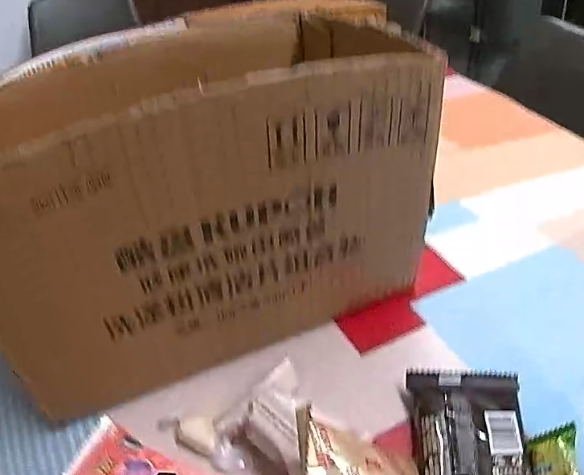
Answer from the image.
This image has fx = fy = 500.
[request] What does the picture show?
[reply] An open cardboard box stands on a surface with colourful patches, with several small packets in front of it.
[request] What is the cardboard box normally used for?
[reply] Packing, storing or shipping things
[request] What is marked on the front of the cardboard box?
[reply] Blurry dark printed text
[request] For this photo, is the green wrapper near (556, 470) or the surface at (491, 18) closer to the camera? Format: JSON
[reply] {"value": "green wrapper near (556, 470)"}
